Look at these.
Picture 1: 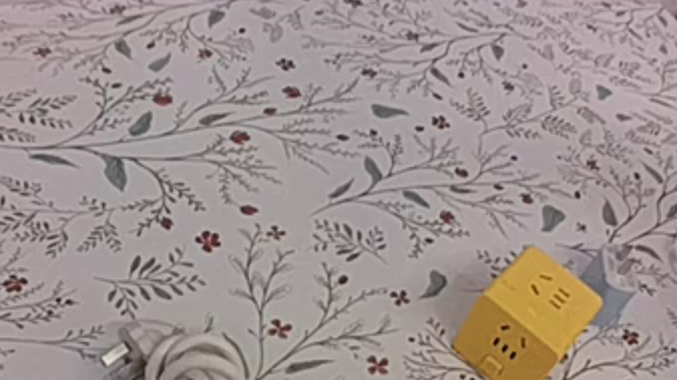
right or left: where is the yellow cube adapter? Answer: Right.
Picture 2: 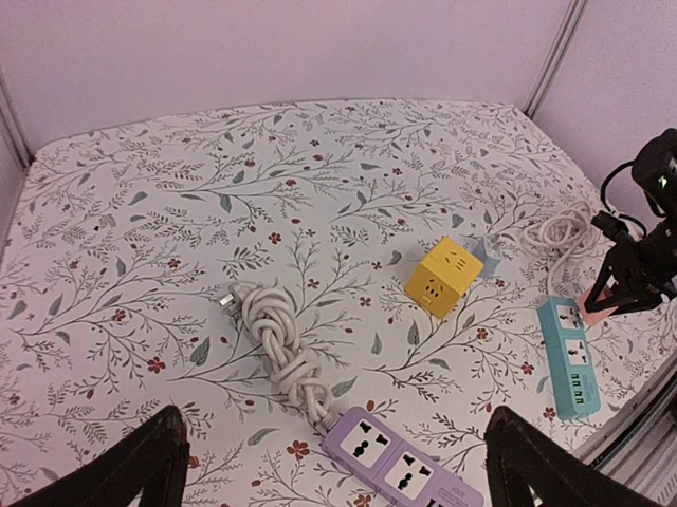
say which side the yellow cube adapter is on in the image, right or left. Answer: Right.
